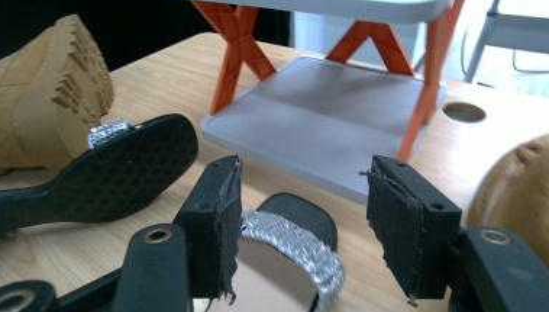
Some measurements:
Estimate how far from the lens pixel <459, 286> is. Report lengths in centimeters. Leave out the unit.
6.9
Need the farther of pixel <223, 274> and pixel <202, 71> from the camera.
pixel <202, 71>
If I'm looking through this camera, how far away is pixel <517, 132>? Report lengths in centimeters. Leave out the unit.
35.6
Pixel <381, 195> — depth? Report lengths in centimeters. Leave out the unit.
9.7
